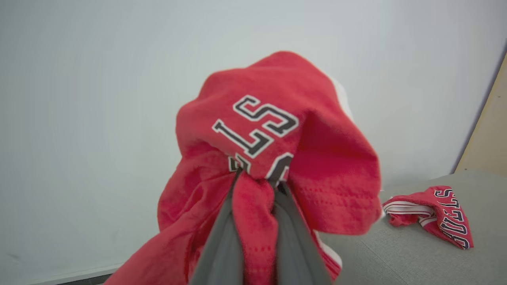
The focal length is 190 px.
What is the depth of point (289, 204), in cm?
7.8
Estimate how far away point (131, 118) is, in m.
0.514
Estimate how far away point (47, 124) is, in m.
0.448
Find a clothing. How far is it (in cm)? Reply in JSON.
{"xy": [430, 207], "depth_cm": 47.4}
